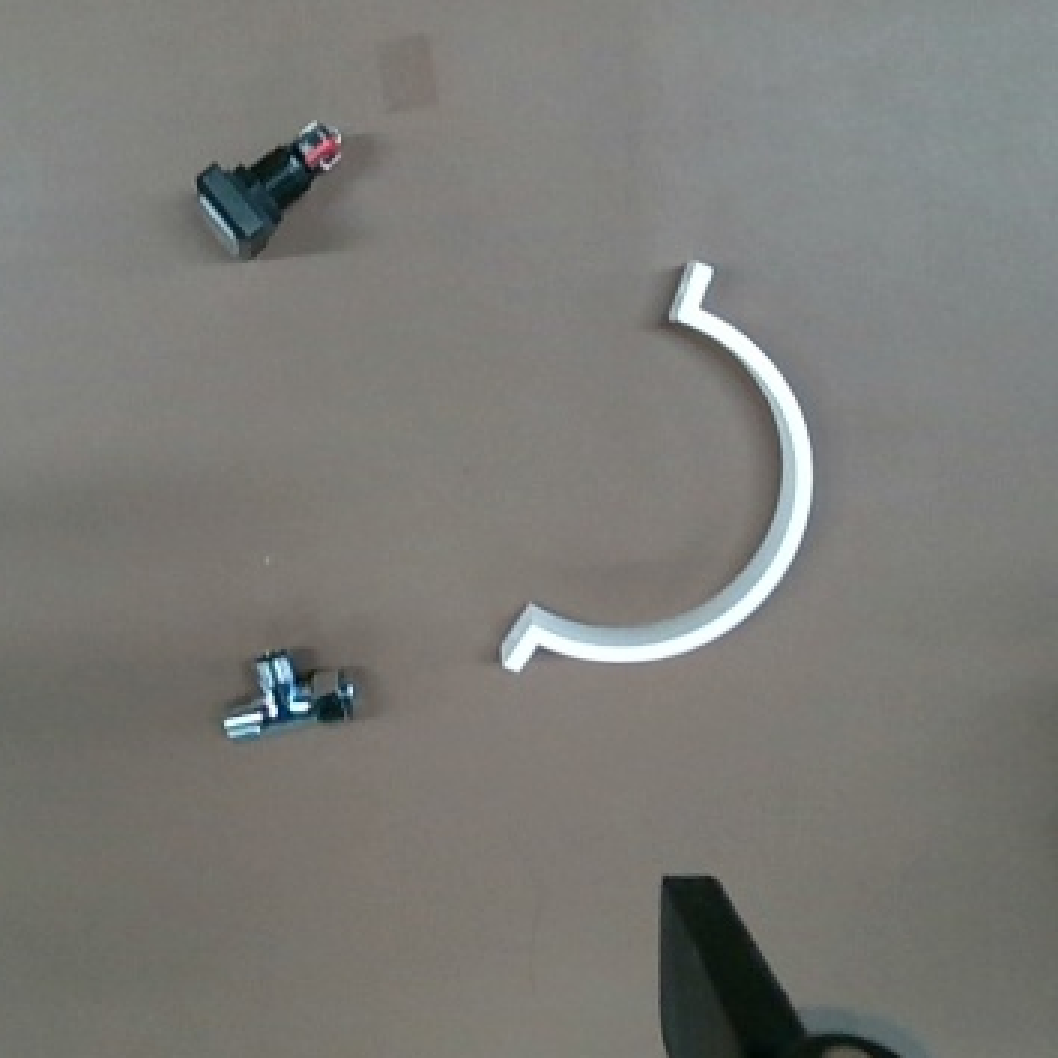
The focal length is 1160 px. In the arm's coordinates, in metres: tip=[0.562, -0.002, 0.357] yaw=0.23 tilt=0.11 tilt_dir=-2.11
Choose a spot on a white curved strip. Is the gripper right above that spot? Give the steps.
White curved strip: at (539, 632)
Going straight down, the gripper lands at: (436, 470)
Offset right in the image ~ 0.044 m
Offset up in the image ~ -0.069 m
Image right, in the arm's axes = (cos(yaw), sin(yaw)) = (cos(0.23), sin(0.23)) = (0.974, 0.228)
Image up, in the arm's axes = (-sin(yaw), cos(yaw)) = (-0.228, 0.974)
Move = offset right * image right + offset up * image up = 0.044 * (0.974, 0.228) + (-0.069) * (-0.228, 0.974) = (0.059, -0.057) m
Goal = tip + move = (0.562, -0.002) + (0.059, -0.057) = (0.621, -0.059) m
Distance to move = sqrt(0.059**2 + (-0.057)**2) = 0.082 m
Lined up (within 0.02 m)? 0.082 >= 0.02, so no
